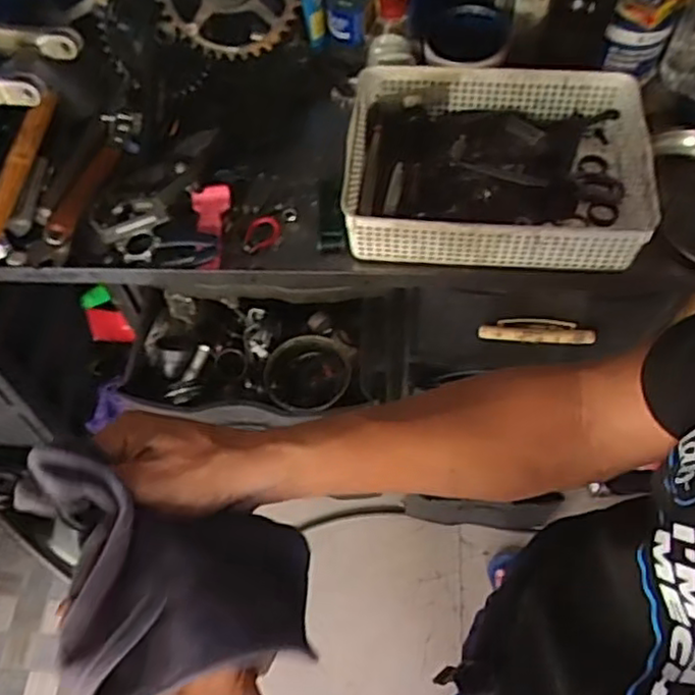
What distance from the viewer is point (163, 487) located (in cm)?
39.6

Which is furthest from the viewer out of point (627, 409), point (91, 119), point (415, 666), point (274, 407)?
point (415, 666)

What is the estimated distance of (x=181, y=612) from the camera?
0.36 metres

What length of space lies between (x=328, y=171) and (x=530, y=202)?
9.93 inches

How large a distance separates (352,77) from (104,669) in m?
0.80

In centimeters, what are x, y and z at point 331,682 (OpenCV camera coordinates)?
(-3.1, 64.9, 134.8)

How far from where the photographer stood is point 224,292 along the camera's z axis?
830 mm

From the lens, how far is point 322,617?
4.584 ft

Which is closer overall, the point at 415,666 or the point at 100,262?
the point at 100,262

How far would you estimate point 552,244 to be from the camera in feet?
2.38

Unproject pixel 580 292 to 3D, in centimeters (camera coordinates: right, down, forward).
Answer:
(26.7, -6.3, 79.8)

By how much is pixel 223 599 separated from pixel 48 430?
999 mm

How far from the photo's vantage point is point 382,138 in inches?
33.89

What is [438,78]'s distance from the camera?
2.772ft

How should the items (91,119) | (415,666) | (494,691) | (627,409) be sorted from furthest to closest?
(415,666)
(91,119)
(494,691)
(627,409)

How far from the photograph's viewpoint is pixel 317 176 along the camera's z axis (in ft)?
2.88

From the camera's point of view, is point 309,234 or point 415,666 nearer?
point 309,234

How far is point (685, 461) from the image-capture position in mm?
326

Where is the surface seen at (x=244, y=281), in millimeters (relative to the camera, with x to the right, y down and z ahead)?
(-119, -76, 799)

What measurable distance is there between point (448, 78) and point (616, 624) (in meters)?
0.68

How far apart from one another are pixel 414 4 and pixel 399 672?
1.17 m

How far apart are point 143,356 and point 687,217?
2.155ft
